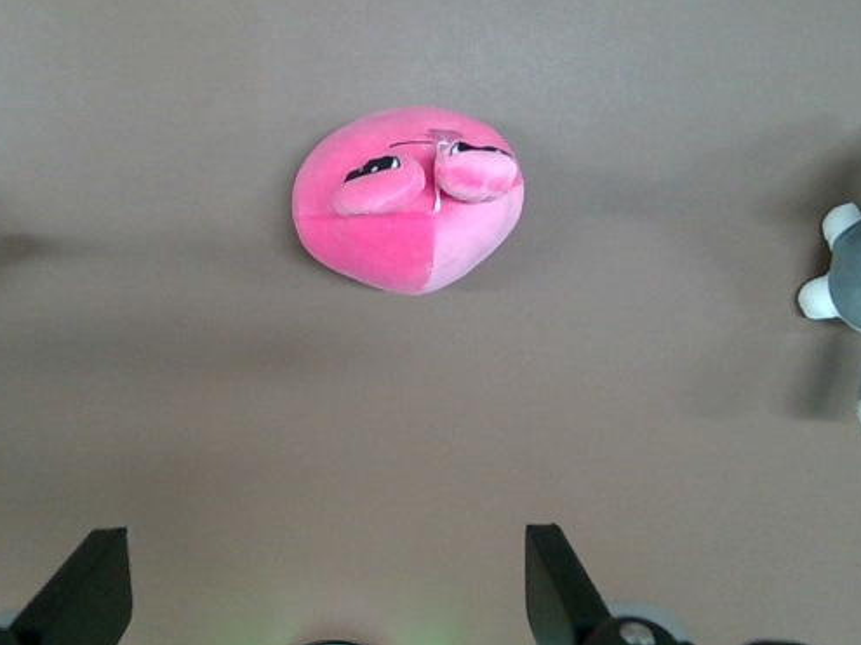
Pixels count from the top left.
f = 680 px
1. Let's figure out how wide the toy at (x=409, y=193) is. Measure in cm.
17.1 centimetres
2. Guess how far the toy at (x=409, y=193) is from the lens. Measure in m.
0.447 metres
